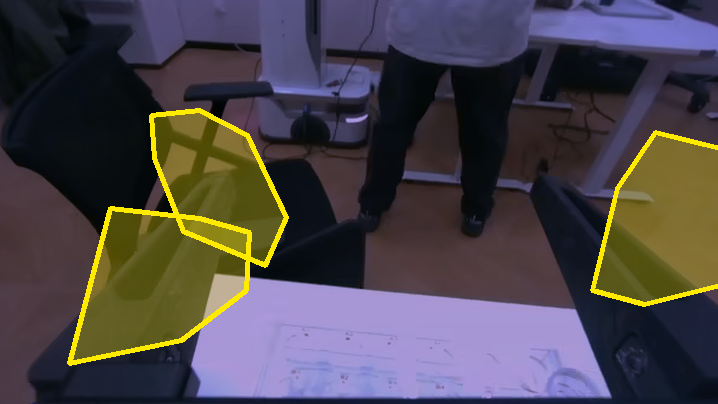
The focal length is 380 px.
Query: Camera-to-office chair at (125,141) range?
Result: 0.72 metres.
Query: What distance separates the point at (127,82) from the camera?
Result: 0.79 metres.
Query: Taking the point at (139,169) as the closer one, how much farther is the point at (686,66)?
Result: 2.17 metres.
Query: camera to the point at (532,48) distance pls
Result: 2.83 metres.
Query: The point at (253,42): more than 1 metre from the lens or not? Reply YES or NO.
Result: YES.
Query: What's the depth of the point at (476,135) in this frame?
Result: 1.24 metres.
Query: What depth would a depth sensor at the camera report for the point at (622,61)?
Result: 2.71 metres.
